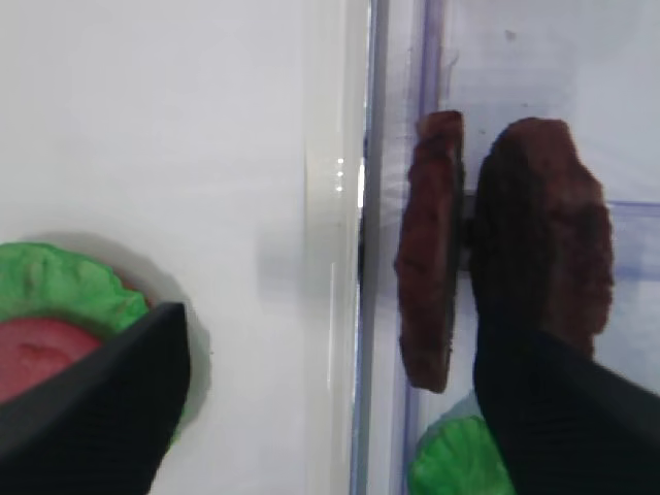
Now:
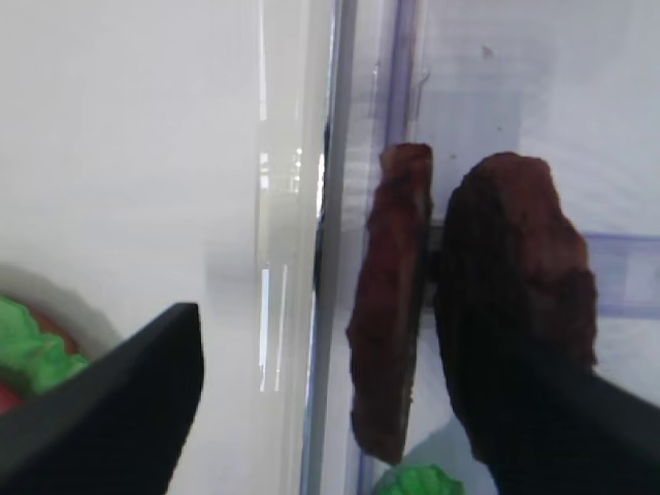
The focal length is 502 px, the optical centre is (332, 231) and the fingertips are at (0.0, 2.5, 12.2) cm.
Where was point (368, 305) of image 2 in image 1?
[412, 239]
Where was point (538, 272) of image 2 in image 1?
[559, 207]
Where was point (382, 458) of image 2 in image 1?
[426, 387]
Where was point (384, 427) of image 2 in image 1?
[429, 346]
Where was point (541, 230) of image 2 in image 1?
[562, 175]
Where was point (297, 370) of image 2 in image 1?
[345, 348]
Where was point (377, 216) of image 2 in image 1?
[417, 168]
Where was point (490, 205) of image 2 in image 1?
[516, 160]
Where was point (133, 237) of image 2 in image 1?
[197, 210]
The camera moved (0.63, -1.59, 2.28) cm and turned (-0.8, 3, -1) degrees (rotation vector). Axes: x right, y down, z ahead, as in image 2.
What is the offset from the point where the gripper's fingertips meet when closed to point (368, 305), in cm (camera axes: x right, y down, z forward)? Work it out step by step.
Match in image 1: (412, 239)
Lens distortion: small
Corrected for the turn = (412, 239) rotated by (0.8, -3, 1) degrees = (385, 233)
Parallax in y = 233 - 305 = -72 px
Pixels from centre = 233 - 231 = 2 px
Depth = (focal length × move down - pixels from centre × move ahead) / parallax = (502 × (-1.59) - 2 × 2.28) / (-72) = (-798.18 - 4.56) / (-72) = -802.74 / (-72) = 11.1 cm
Right of the camera = (x - centre x) × depth / focal length = (368 - 332) × 11.1 / 502 = 0.8 cm
Down from the camera = (y - centre y) × depth / focal length = (305 - 231) × 11.1 / 502 = 1.6 cm
Offset = (right, down, depth) - fingertips = (0.8, 1.6, 11.1) - (0.0, 2.5, 12.2) = (0.8, -0.9, -1.1) cm
Between the fingers? maybe
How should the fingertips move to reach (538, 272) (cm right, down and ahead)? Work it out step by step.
Match in image 1: (559, 207)
Lens distortion: small
Corrected for the turn = (559, 207) rotated by (0.8, -3, 1) degrees = (529, 204)
Parallax in y = 204 - 272 = -68 px
Pixels from centre = 204 - 231 = -27 px
Depth = (focal length × move down - pixels from centre × move ahead) / parallax = (502 × (-1.59) - (-27) × 2.28) / (-68) = (-798.18 - (-61.56)) / (-68) = -736.62 / (-68) = 10.8 cm
Right of the camera = (x - centre x) × depth / focal length = (538 - 332) × 10.8 / 502 = 4.4 cm
Down from the camera = (y - centre y) × depth / focal length = (272 - 231) × 10.8 / 502 = 0.9 cm
Offset = (right, down, depth) - fingertips = (4.4, 0.9, 10.8) - (0.0, 2.5, 12.2) = (4.4, -1.6, -1.4) cm
Between the fingers? no
